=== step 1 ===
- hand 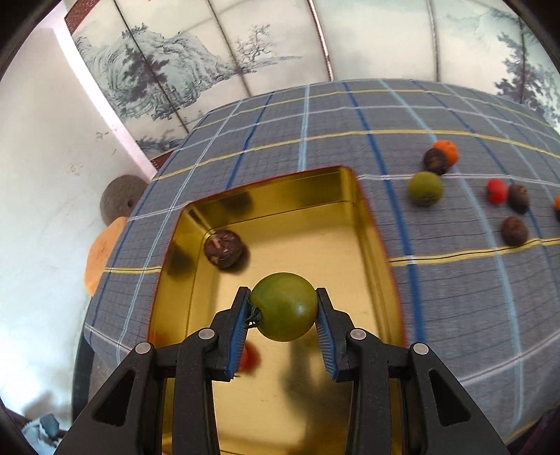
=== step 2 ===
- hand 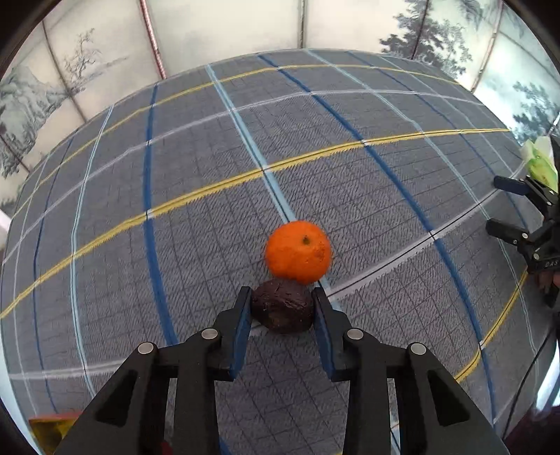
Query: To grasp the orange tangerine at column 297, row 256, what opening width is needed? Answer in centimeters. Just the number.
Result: 3.8
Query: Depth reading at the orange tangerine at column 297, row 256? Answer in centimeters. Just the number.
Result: 11.0
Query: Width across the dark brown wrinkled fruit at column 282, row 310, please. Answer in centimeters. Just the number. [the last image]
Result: 3.2
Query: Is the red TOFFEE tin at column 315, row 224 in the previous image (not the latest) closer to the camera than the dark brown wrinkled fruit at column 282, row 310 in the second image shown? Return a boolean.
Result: False
